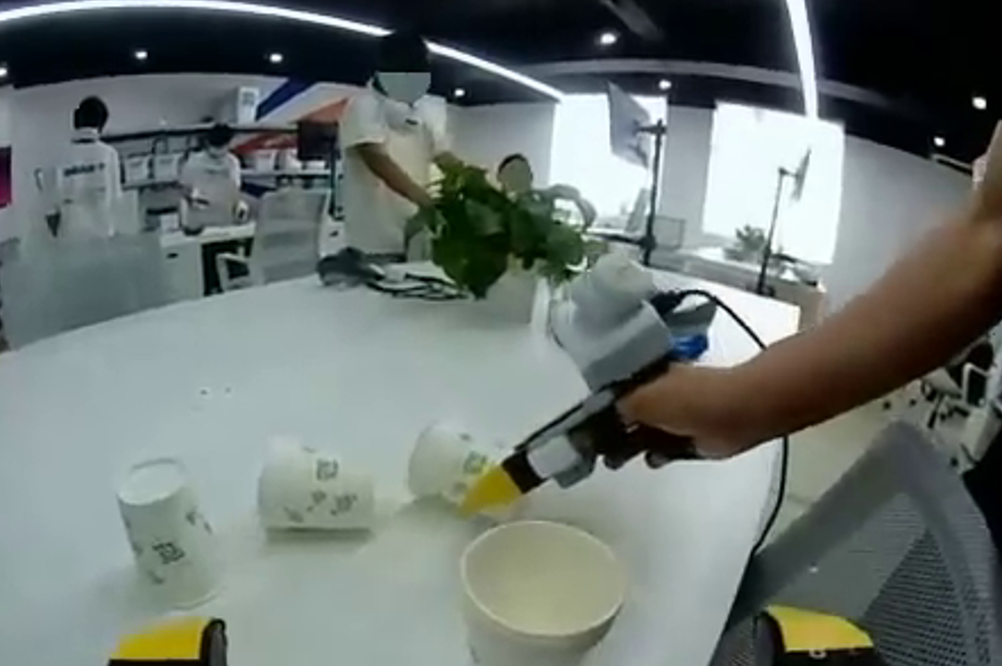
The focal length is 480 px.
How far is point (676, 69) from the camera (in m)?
4.09
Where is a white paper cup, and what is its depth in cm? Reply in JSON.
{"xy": [547, 585], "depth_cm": 22.2}
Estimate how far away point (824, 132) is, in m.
3.86
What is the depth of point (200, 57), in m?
3.57
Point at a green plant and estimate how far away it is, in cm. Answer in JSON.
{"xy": [486, 229], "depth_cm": 80.5}
